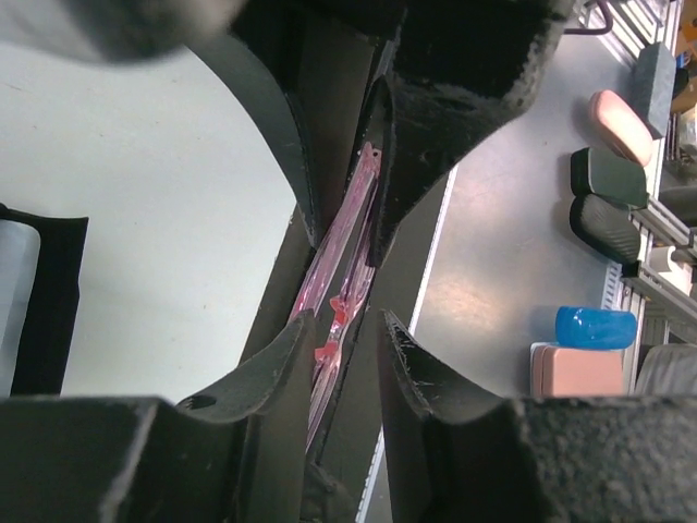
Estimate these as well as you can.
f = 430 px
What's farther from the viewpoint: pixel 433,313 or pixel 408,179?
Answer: pixel 433,313
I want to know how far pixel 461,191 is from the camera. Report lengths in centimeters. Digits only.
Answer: 50.9
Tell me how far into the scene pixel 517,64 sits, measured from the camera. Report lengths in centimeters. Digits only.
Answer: 6.0
